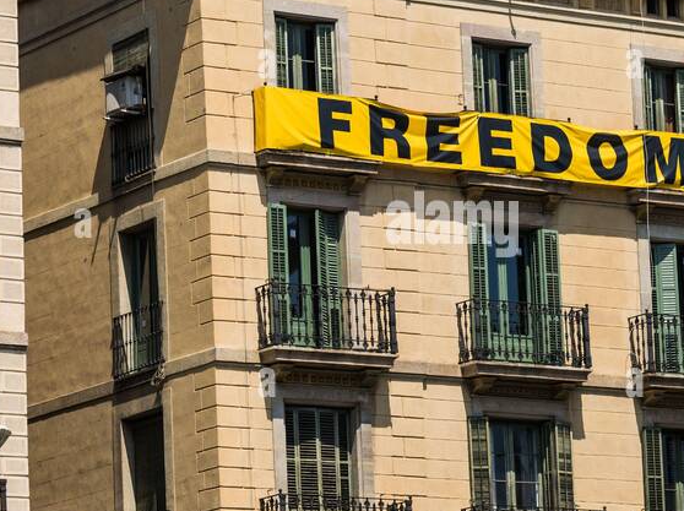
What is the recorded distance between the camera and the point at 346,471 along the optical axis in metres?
48.3

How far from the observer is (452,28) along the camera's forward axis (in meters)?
51.4

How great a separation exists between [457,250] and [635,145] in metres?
4.10

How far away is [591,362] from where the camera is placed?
166 ft

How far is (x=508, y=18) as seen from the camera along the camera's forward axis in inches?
2045

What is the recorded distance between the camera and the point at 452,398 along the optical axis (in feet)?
162

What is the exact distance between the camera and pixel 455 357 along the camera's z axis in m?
49.5

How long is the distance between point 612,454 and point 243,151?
27.6 ft

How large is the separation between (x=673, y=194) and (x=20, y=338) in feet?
41.7

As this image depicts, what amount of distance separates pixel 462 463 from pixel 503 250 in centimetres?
389

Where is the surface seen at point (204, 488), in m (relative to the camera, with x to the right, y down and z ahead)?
(-2.22, 3.76, 47.34)

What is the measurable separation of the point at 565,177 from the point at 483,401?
432 cm

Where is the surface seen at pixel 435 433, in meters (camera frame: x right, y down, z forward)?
(1.57, 2.98, 49.01)

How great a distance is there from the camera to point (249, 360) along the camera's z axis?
1878 inches

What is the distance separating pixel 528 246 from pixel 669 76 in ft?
16.4

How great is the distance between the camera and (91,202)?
2008 inches

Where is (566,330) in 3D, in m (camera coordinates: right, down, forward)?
(3.87, 1.29, 50.32)

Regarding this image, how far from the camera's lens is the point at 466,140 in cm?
5010
